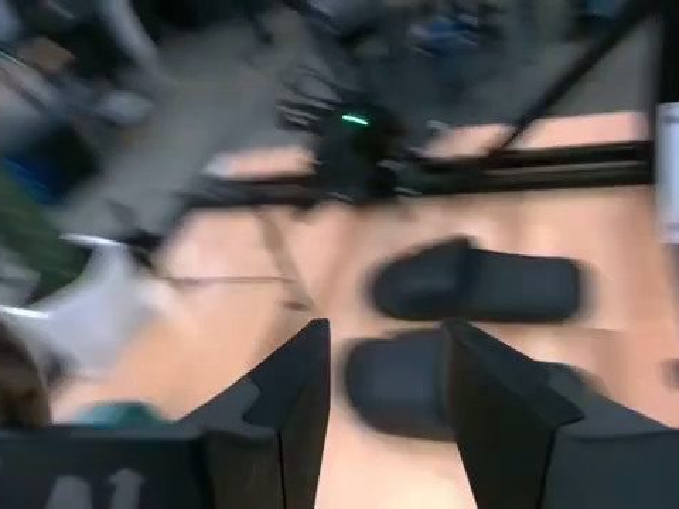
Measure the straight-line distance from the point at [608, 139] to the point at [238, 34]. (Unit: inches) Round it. 198
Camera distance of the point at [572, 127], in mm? 699
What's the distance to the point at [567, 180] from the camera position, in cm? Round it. 60
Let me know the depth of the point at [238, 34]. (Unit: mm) 4934
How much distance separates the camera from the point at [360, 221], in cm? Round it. 69
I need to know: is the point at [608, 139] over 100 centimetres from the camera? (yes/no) No
